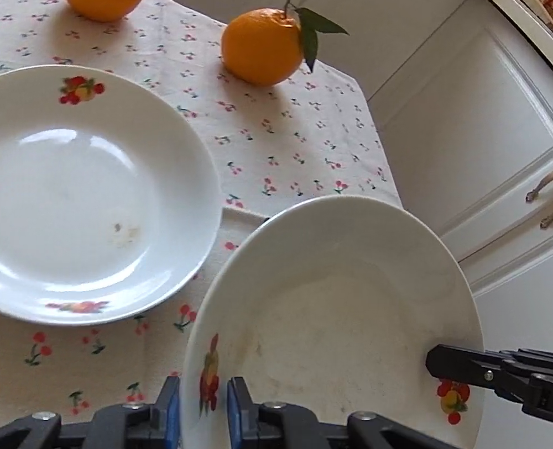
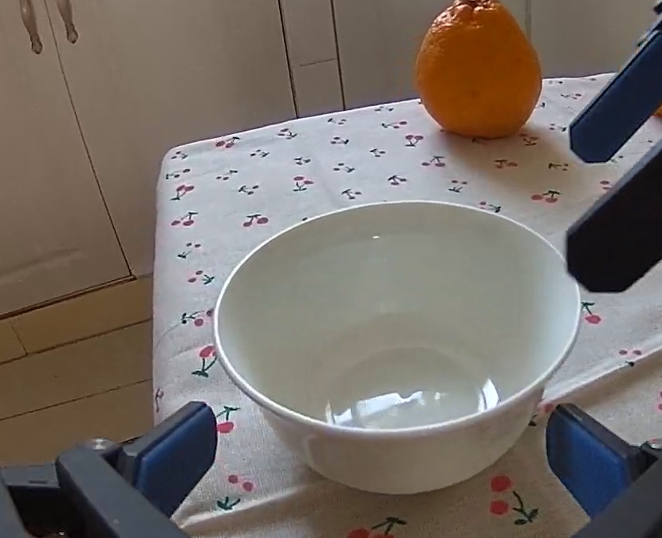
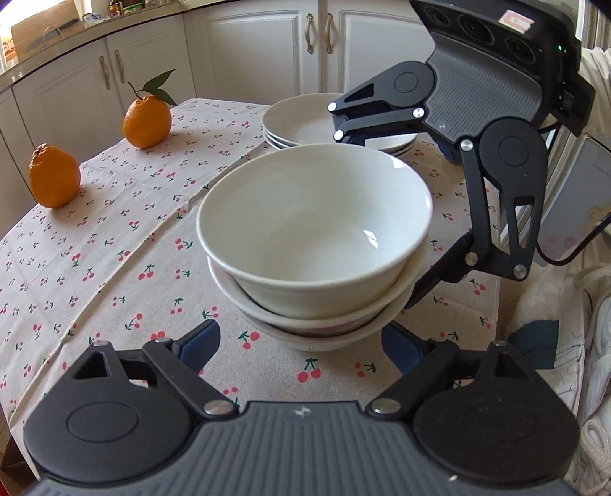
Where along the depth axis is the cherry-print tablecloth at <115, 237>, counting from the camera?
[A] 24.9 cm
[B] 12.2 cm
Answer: [A]
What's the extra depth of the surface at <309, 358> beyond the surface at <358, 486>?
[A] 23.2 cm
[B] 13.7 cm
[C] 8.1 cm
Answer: [B]
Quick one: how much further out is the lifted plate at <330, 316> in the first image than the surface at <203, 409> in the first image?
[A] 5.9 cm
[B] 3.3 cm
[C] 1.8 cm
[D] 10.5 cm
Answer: [A]
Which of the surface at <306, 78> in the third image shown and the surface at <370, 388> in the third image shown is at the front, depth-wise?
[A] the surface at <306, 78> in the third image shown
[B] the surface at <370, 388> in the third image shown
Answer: [B]
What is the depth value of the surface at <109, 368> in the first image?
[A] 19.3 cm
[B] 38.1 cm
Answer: [A]
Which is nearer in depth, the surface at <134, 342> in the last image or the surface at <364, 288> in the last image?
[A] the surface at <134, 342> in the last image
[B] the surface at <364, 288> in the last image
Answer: [B]
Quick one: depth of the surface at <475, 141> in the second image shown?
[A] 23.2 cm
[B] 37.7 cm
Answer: [B]
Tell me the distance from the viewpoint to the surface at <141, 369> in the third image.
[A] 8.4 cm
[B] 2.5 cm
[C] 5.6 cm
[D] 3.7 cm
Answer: [A]
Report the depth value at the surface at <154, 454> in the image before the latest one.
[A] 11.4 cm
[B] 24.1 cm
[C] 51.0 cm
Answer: [A]
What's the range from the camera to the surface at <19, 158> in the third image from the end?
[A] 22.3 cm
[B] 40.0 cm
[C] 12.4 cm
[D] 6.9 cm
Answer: [A]
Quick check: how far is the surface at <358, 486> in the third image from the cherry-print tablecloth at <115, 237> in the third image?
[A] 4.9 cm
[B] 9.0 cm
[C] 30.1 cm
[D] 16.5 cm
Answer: [C]
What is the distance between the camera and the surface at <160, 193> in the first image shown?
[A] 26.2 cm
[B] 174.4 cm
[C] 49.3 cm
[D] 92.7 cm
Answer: [A]
